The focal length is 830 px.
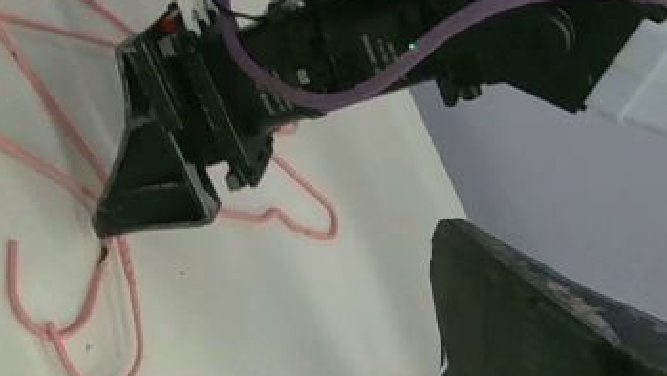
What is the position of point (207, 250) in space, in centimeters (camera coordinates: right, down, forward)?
(-8.4, 4.1, 54.1)

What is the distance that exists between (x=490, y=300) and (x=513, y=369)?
0.011 m

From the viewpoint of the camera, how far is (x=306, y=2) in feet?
1.309

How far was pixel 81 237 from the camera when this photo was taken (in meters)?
0.460

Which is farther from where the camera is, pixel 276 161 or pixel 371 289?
pixel 371 289

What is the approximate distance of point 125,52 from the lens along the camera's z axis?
1.254 ft

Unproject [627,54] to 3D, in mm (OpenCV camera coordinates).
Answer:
(121, -57, 364)

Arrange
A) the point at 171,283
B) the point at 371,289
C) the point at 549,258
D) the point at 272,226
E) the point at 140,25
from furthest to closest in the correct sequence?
the point at 549,258 > the point at 371,289 > the point at 272,226 > the point at 140,25 > the point at 171,283

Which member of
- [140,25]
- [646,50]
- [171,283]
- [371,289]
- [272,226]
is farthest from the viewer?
[371,289]

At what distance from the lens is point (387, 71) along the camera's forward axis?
1.263 feet

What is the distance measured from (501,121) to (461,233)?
0.749m

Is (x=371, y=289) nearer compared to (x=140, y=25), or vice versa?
(x=140, y=25)

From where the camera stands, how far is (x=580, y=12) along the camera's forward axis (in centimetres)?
35.9

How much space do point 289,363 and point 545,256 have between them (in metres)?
0.403

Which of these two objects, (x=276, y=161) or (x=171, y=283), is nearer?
(x=171, y=283)

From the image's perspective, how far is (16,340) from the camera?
1.338 ft

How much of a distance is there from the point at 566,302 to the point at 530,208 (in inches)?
31.31

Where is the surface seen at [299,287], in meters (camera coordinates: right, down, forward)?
(-0.027, 0.071, 0.609)

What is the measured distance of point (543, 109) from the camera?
845 millimetres

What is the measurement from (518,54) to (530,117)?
0.497m

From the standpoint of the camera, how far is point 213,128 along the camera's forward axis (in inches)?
16.23

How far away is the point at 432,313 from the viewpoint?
749mm

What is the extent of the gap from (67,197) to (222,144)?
10.9cm
